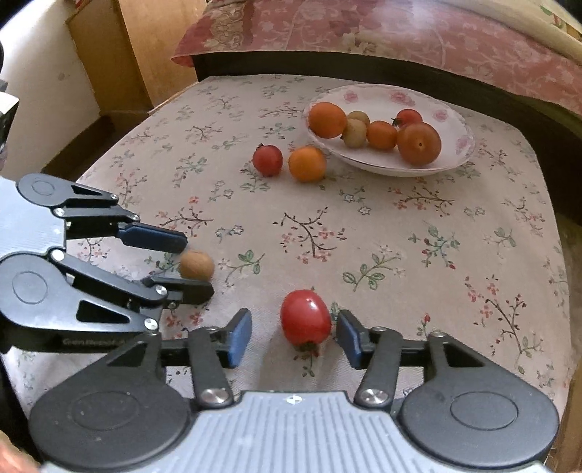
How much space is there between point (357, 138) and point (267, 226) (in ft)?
0.403

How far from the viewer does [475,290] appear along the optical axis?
0.164 metres

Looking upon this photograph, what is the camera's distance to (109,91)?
0.727 meters

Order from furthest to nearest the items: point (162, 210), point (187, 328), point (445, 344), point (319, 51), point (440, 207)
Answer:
point (319, 51), point (162, 210), point (440, 207), point (187, 328), point (445, 344)

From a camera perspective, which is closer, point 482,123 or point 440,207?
point 440,207

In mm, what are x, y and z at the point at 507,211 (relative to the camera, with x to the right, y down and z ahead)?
(203, -39, 196)

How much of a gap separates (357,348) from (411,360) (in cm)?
2.1

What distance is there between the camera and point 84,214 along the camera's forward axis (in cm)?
13.2

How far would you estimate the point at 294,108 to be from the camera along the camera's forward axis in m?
0.327

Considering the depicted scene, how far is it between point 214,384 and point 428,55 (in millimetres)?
429

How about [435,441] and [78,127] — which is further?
[78,127]

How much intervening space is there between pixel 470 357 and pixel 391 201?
0.171m

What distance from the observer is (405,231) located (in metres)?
0.200

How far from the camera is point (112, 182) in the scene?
0.280 metres

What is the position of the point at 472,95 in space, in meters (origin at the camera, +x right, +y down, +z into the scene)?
(0.260, -0.228, 0.277)

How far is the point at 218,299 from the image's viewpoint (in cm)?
18.5

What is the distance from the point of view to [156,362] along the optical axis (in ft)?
0.224

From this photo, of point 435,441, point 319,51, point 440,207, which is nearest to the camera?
point 435,441

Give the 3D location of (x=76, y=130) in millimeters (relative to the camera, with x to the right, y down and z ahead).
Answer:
(-937, -534, 803)

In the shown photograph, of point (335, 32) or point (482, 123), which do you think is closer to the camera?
point (482, 123)

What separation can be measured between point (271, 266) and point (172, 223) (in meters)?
0.107

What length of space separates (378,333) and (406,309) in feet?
0.263

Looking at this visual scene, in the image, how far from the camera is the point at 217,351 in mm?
89
